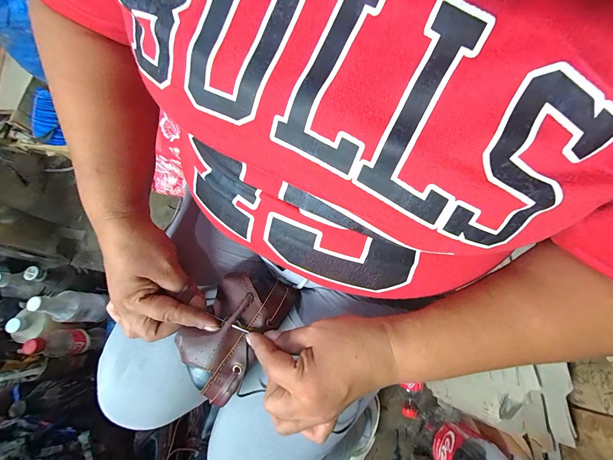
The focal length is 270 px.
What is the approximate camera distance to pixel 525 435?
0.423m

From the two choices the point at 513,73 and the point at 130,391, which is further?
the point at 130,391

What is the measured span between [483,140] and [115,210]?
27.1cm

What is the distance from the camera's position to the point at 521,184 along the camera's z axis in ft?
0.385

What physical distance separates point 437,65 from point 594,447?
52.3 centimetres

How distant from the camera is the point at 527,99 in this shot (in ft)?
0.354

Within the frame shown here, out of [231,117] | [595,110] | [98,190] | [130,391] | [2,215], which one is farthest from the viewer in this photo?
[2,215]

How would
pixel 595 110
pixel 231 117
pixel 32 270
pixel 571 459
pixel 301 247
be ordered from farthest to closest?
pixel 32 270 → pixel 571 459 → pixel 301 247 → pixel 231 117 → pixel 595 110

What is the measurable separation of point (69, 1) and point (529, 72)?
0.301 meters

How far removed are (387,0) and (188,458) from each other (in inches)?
30.71

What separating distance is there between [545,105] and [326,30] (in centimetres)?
9.6

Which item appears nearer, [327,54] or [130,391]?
[327,54]

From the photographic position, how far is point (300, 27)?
12.5cm

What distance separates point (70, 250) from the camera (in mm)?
776

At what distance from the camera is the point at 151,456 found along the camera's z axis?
560mm

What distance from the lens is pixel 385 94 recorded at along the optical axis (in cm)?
12.1

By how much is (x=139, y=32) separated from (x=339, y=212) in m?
0.150

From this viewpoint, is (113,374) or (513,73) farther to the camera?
(113,374)

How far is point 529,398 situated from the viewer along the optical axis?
0.416m

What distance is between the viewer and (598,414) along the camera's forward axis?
13.89 inches

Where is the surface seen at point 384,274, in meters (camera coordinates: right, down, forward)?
(0.058, 0.033, 0.205)

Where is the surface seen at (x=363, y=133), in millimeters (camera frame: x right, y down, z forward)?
(26, -44, 125)

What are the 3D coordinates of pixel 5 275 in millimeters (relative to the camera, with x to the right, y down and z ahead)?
(-632, 97, 577)
